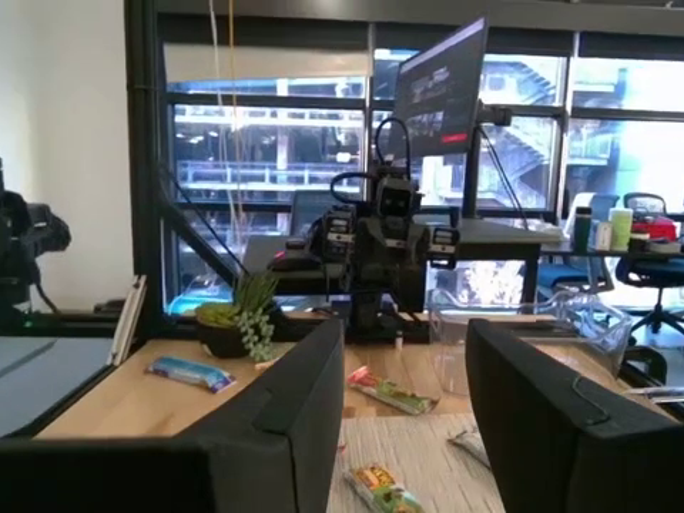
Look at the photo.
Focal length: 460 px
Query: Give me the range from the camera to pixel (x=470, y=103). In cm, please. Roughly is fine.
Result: 111 centimetres
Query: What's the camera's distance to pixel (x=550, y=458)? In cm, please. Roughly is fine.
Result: 6 centimetres
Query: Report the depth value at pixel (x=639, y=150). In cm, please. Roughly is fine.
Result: 353 centimetres
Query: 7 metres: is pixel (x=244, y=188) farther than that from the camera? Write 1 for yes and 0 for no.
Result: 0
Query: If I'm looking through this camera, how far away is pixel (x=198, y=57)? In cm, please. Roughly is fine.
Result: 350 centimetres
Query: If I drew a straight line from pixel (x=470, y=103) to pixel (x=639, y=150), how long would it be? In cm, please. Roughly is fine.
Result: 319 centimetres
